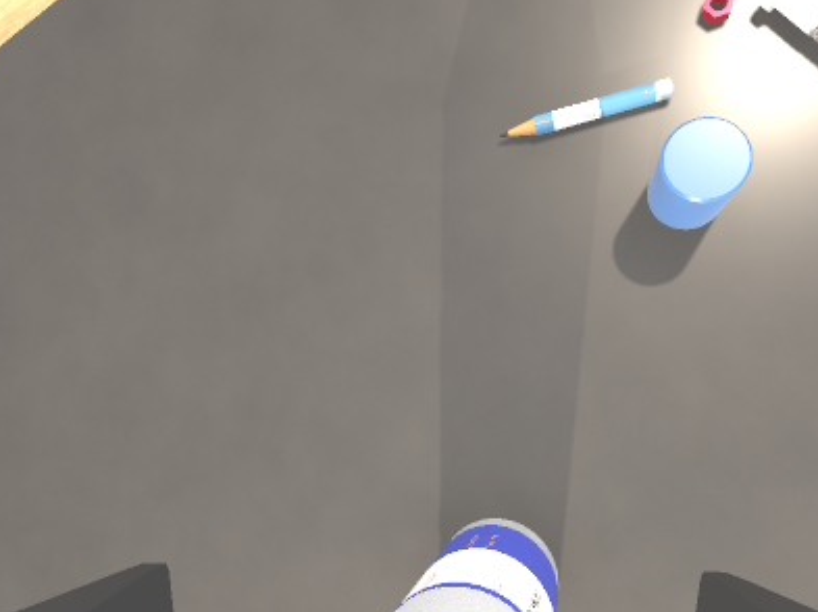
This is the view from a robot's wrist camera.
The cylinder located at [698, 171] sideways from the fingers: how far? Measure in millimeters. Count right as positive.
+108
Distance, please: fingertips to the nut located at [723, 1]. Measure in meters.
0.322
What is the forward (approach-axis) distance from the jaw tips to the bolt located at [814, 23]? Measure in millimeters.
221
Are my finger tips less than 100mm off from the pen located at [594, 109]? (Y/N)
N
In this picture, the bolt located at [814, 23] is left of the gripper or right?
right
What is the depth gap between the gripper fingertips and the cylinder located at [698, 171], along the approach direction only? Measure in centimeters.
17.6
